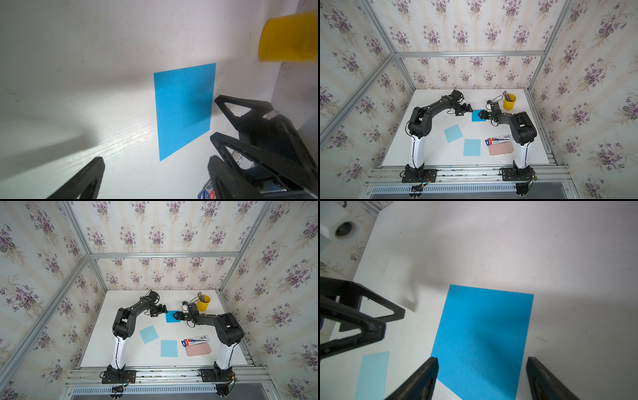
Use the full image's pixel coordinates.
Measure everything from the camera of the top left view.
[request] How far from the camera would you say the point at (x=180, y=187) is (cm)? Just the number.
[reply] 21.3
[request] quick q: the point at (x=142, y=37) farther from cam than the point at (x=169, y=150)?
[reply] no
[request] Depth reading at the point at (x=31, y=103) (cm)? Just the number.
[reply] 7.6
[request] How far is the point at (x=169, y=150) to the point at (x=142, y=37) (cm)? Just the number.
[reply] 14.6
